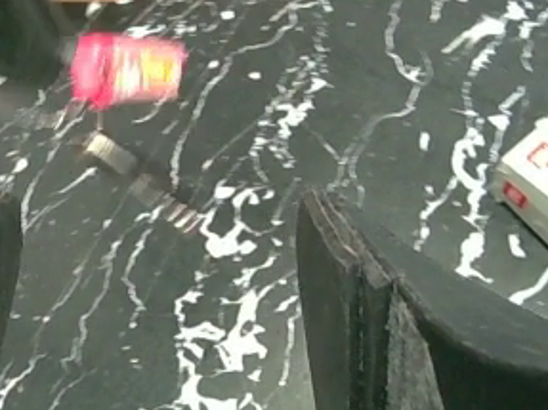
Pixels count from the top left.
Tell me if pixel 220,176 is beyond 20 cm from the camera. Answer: Yep.
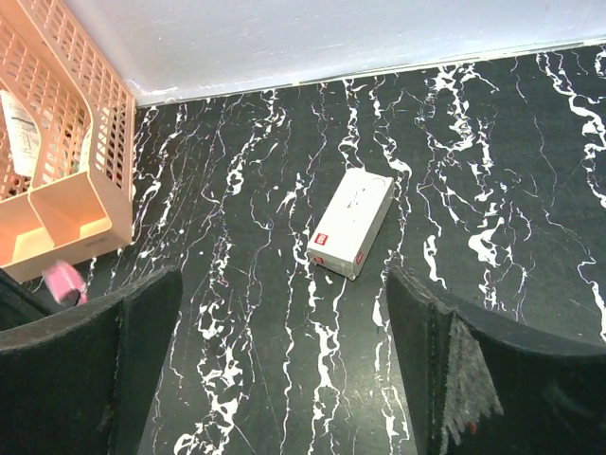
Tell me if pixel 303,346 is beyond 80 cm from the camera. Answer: Nope.
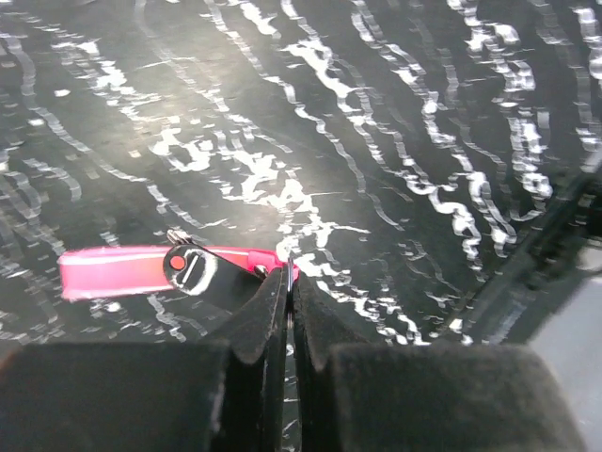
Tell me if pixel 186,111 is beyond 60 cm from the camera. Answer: Nope.
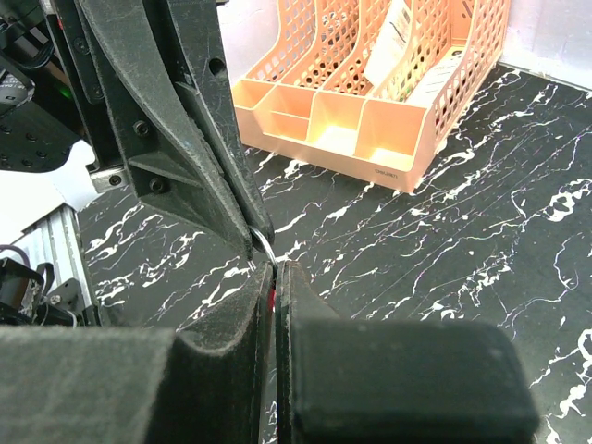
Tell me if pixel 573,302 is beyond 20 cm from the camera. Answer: Yep.
